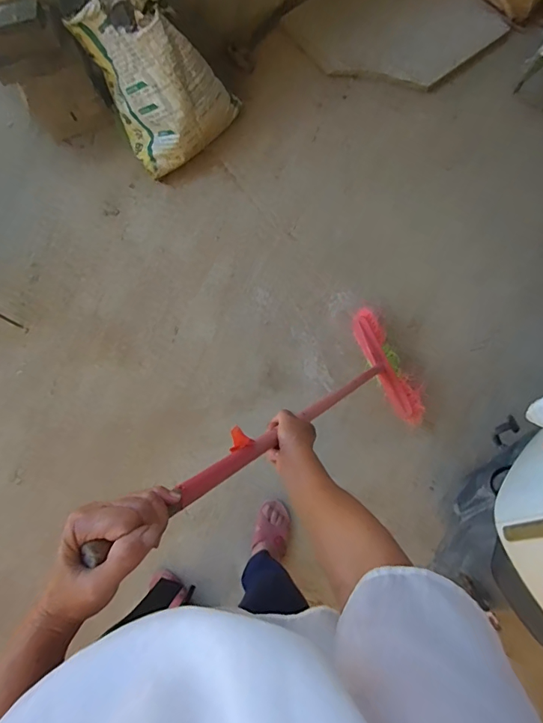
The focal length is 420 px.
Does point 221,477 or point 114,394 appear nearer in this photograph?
point 221,477

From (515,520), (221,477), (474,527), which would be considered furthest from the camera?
(474,527)

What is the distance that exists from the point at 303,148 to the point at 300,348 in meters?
0.66

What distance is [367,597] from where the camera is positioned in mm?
299

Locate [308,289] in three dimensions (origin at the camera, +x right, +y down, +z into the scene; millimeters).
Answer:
(116, -228, 1299)

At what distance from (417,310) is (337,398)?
63.8 centimetres

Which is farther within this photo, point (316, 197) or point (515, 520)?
point (316, 197)

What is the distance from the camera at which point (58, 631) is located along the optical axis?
33.4 centimetres

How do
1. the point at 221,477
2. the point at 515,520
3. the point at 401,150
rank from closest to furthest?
the point at 221,477, the point at 515,520, the point at 401,150

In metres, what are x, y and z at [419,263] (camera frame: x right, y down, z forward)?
(0.462, -0.310, 1.284)

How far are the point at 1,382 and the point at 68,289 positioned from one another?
33.5 centimetres

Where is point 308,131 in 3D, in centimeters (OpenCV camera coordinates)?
(12.1, -75.9, 134.4)

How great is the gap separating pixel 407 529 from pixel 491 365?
0.52 m

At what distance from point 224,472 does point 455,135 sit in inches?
53.96

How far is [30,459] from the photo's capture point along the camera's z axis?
1245mm

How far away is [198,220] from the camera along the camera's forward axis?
51.98 inches

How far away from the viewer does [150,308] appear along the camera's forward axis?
4.180 ft

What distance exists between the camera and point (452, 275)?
4.156ft

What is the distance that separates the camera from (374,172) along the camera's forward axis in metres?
1.30

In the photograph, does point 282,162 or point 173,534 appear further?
point 282,162

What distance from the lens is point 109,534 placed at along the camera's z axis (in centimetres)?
32.4

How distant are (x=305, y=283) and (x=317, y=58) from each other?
83.9cm

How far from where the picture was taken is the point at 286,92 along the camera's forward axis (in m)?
1.40
